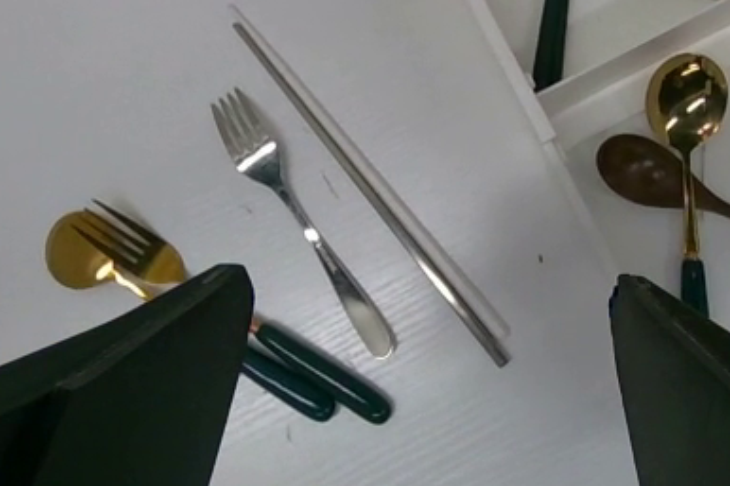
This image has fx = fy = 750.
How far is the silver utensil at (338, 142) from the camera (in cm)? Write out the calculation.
Physical size ≈ 23.9 cm
Edges: (233, 8), (507, 358)
Size in pixels = √((507 − 233)² + (358 − 8)²) = 444 px
Distance = focal length × physical size / size in pixels = 750 × 23.9 / 444 = 40.4 cm
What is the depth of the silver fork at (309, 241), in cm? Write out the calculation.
Physical size ≈ 16.4 cm
Edges: (221, 97), (381, 359)
Size in pixels = √((381 − 221)² + (359 − 97)²) = 307 px
Distance = focal length × physical size / size in pixels = 750 × 16.4 / 307 = 40.1 cm
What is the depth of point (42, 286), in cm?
40.2
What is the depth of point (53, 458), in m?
0.080
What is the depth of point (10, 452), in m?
0.072
